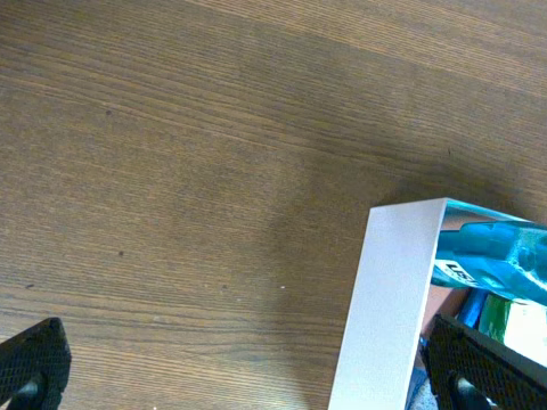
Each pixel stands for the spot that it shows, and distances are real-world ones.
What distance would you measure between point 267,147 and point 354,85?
98 mm

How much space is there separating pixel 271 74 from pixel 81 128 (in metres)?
0.159

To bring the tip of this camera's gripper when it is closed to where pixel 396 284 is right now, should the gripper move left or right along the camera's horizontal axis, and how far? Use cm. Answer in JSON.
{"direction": "right", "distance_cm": 8.9}

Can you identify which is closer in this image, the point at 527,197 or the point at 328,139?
the point at 328,139

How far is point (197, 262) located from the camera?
0.932 feet

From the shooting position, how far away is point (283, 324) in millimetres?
295

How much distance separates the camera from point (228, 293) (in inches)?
11.31

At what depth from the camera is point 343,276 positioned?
310mm

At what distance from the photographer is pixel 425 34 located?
349mm

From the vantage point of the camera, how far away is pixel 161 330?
0.273 meters

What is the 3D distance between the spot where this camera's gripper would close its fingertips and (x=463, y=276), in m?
0.182

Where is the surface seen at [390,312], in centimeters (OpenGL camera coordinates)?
(7.8, -7.3, -25.5)

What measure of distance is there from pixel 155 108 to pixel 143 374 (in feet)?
0.666

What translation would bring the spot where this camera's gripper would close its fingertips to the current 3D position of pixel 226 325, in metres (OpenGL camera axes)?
(-0.030, -0.059, -0.190)

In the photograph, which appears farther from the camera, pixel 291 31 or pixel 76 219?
pixel 291 31

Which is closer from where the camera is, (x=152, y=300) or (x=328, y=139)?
(x=152, y=300)

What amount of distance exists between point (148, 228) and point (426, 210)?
197 millimetres

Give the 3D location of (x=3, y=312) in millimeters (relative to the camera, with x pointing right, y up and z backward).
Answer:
(-193, -77, -250)

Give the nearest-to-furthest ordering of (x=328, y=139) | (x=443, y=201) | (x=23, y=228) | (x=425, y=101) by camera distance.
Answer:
(x=443, y=201) → (x=23, y=228) → (x=328, y=139) → (x=425, y=101)

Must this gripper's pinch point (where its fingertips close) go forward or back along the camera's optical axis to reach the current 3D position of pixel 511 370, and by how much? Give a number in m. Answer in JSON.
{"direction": "back", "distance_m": 0.026}

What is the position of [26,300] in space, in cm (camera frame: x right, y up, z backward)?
(-17.8, -6.9, -25.4)

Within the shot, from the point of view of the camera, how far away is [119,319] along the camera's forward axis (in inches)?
10.53

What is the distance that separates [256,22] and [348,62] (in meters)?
0.086

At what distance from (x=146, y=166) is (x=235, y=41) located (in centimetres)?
12.9

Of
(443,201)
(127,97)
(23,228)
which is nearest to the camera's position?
(443,201)

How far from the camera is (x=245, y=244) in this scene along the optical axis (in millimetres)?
294

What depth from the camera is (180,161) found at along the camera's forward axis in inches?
11.35
